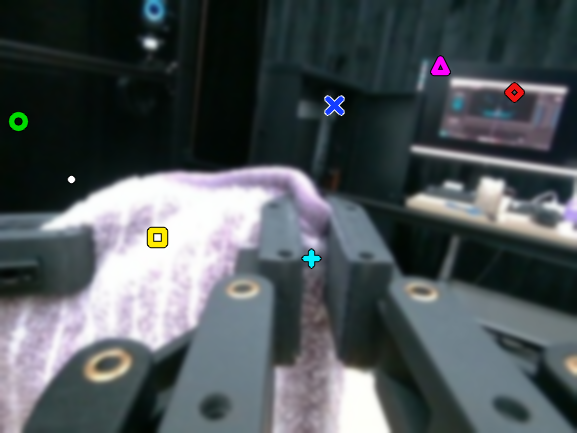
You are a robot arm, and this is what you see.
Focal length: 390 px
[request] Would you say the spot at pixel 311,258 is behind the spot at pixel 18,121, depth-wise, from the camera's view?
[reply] Nope
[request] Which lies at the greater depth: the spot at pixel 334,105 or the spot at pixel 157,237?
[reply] spot at pixel 334,105
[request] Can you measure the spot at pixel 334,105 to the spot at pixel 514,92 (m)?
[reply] 0.88
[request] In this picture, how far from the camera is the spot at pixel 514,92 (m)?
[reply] 1.43
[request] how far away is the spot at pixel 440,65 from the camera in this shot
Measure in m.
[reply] 1.50
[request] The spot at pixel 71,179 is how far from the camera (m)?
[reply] 1.29
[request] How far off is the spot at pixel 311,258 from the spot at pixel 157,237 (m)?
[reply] 0.06
